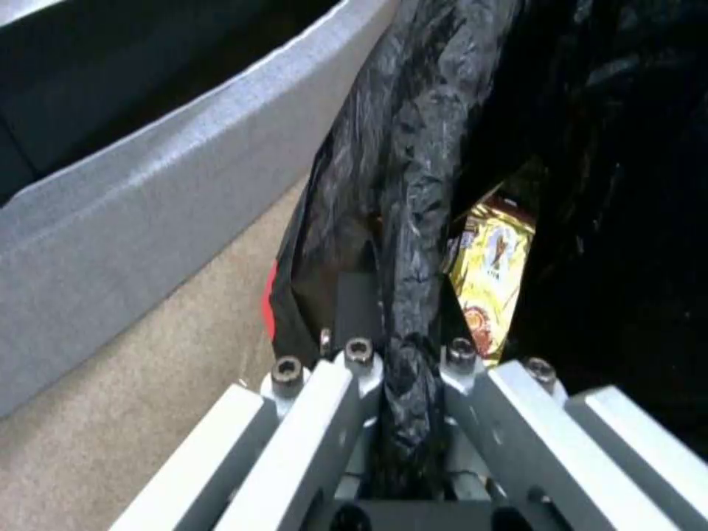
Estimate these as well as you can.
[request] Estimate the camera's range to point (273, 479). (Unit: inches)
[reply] That's 2.5 inches.
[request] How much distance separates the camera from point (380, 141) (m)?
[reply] Looks like 0.116 meters.
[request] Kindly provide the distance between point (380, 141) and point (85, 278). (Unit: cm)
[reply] ~40.7 centimeters
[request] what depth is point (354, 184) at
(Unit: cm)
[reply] Approximately 12.6 centimeters.
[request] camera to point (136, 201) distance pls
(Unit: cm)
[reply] About 38.7 centimeters.
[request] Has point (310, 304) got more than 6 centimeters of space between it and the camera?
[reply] yes
